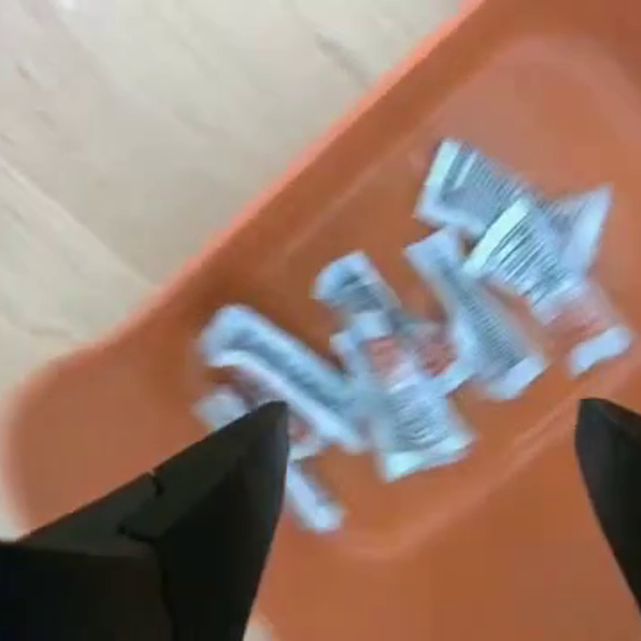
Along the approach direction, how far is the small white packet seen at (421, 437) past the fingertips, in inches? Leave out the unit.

3.1

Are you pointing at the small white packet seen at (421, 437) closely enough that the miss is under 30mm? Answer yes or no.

No.

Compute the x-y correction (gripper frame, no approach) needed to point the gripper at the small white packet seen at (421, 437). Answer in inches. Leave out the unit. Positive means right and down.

(0.2, 2.1)

